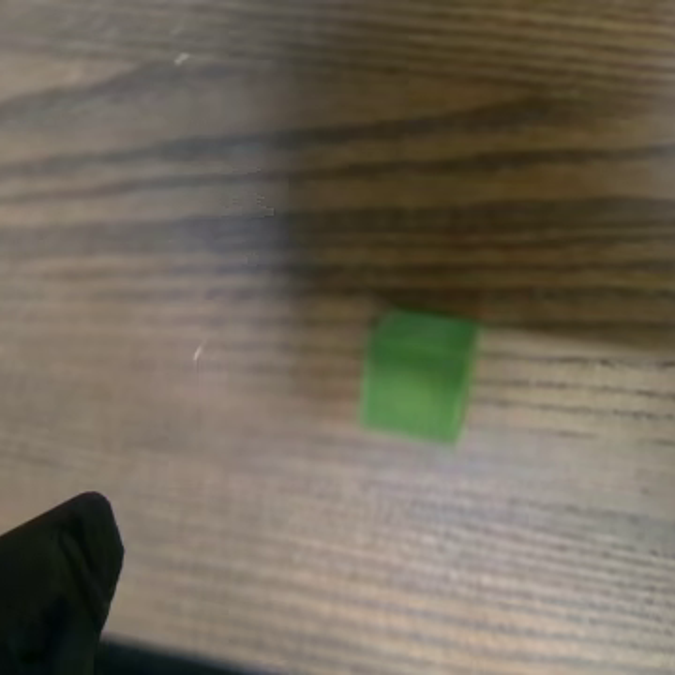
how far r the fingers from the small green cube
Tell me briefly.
roughly 57 mm
